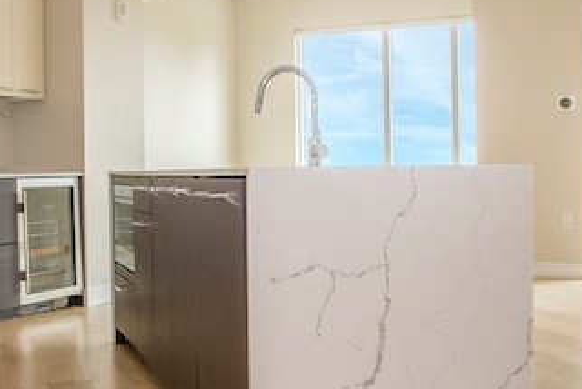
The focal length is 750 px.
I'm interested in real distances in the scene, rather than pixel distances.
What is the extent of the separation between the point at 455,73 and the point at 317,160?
462 cm

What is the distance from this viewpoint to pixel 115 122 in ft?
15.5

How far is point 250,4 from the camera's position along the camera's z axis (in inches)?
284

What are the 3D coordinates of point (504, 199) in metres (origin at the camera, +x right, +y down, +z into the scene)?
(0.53, 0.01, 1.86)

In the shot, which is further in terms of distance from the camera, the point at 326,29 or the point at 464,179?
the point at 326,29

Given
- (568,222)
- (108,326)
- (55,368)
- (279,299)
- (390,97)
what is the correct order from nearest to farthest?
(279,299) < (55,368) < (108,326) < (568,222) < (390,97)

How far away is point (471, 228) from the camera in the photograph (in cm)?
183

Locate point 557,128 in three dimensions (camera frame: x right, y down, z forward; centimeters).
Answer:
(195, -49, 551)

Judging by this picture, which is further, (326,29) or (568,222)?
(326,29)

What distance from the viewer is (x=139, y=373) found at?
2952 millimetres

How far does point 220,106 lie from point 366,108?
1.38 meters

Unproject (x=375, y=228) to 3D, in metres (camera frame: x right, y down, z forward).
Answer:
(0.20, 0.08, 1.75)

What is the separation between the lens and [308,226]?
5.57 feet

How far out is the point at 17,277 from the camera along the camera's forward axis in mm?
4112

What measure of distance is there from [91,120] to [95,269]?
921 mm

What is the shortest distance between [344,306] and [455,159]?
5.12 meters

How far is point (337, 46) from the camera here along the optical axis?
23.3 ft

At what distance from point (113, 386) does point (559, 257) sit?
3836 millimetres

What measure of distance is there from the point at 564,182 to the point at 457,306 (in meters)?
4.06

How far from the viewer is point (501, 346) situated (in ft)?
6.12

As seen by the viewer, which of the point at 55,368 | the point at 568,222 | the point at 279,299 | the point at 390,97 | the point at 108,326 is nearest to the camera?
the point at 279,299

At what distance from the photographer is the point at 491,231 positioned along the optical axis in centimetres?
185
